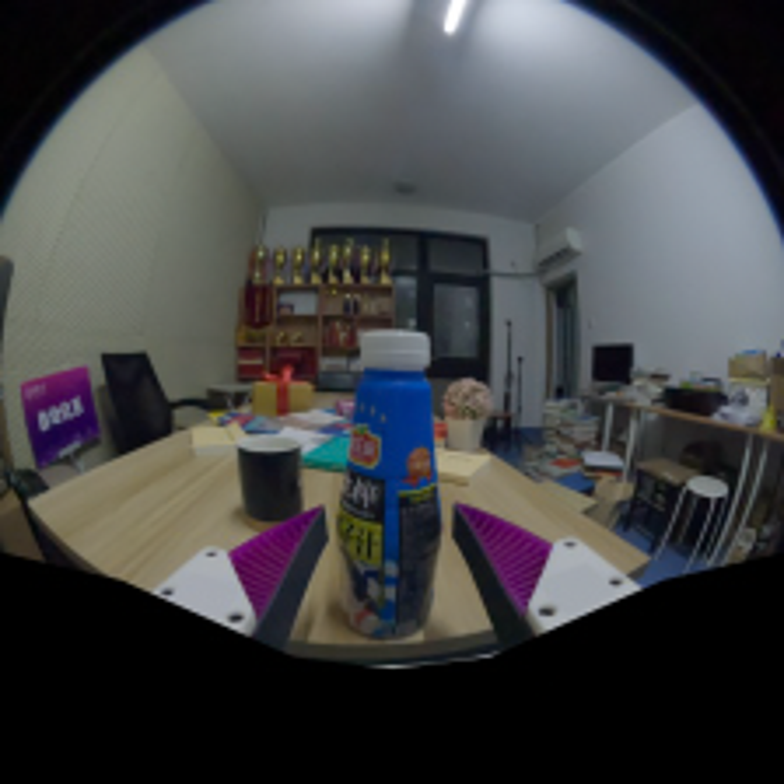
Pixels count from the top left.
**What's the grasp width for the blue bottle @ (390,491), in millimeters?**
47 millimeters

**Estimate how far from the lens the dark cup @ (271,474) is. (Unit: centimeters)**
30.6 centimeters

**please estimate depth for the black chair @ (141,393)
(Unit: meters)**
1.307 meters

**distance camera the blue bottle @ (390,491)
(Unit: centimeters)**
15.2 centimeters

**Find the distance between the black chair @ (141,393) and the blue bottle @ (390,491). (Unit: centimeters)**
185.9 centimeters

